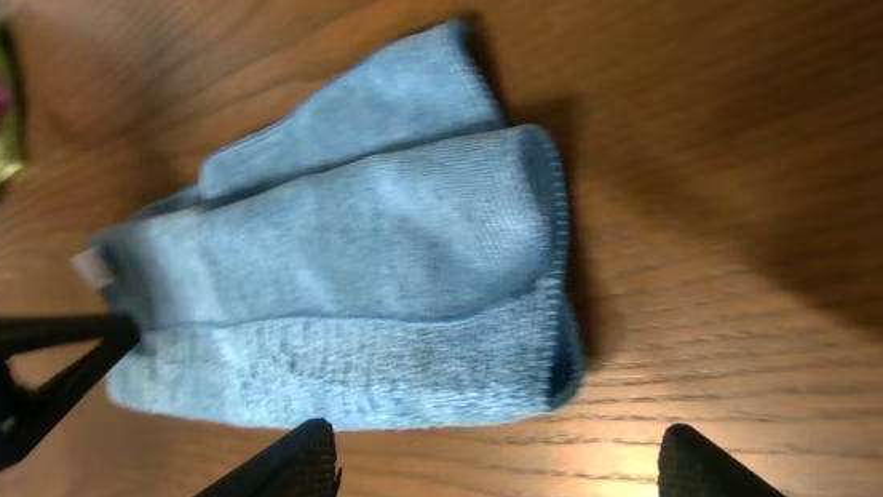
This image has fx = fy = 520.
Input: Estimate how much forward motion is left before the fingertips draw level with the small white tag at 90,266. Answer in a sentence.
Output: Projected onto the approach axis, the distance from the fingertips to the small white tag at 90,266 comes to 19.3 cm.
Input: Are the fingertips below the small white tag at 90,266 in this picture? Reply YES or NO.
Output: YES.
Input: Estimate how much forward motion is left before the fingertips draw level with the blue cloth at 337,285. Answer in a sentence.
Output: Projected onto the approach axis, the distance from the fingertips to the blue cloth at 337,285 comes to 10.4 cm.
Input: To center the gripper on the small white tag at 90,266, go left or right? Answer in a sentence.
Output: Compared with the jaws, the small white tag at 90,266 is off to the left.
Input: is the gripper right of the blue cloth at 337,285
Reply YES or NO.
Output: YES
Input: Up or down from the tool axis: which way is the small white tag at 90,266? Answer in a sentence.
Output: In the gripper frame, the vertical direction toward the small white tag at 90,266 is down.
